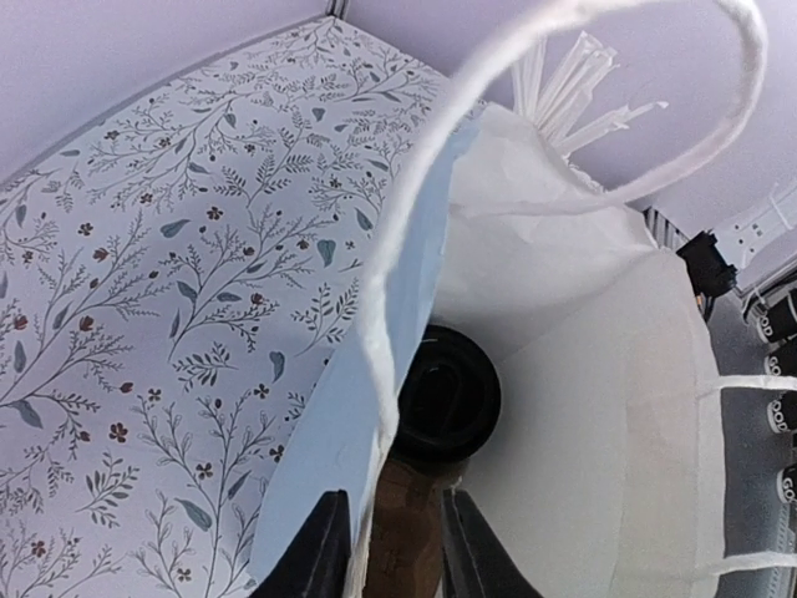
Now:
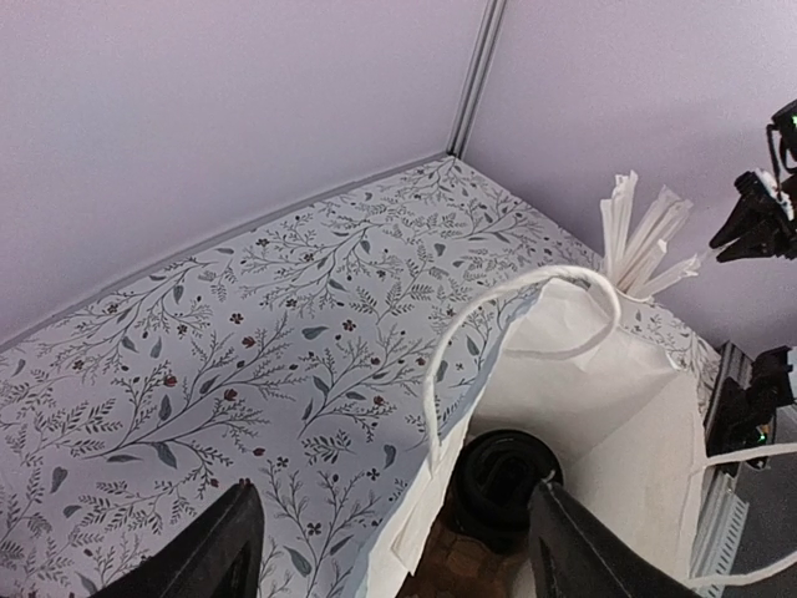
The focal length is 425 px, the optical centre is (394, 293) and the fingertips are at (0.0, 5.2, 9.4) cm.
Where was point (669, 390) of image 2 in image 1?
[644, 273]
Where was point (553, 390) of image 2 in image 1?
[483, 267]
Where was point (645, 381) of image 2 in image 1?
[611, 260]
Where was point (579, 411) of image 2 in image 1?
[517, 295]
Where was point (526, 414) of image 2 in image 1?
[444, 302]
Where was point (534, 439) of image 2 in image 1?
[456, 334]
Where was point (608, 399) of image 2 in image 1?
[558, 280]
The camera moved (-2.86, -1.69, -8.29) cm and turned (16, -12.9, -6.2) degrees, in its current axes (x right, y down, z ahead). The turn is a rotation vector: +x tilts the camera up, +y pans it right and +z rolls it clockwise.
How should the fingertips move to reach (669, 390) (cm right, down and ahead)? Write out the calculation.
Match in image 1: (644, 273)
Lens distortion: too large to triangulate
Estimated depth ~ 23.1 cm
Right of the camera ~ 17.8 cm
Down from the camera ~ 6.3 cm
Offset = (right, down, depth) - fingertips = (17.8, 6.3, 23.1) - (0.0, 5.2, 9.4) = (17.8, 1.1, 13.7) cm
Is that point where the fingertips would close? no
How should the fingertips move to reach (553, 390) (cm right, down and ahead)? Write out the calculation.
Match in image 1: (483, 267)
Lens distortion: too large to triangulate
Estimated depth ~ 28.9 cm
Right of the camera ~ 11.5 cm
Down from the camera ~ 7.1 cm
Offset = (right, down, depth) - fingertips = (11.5, 7.1, 28.9) - (0.0, 5.2, 9.4) = (11.5, 1.9, 19.5) cm
Is that point where the fingertips would close? no
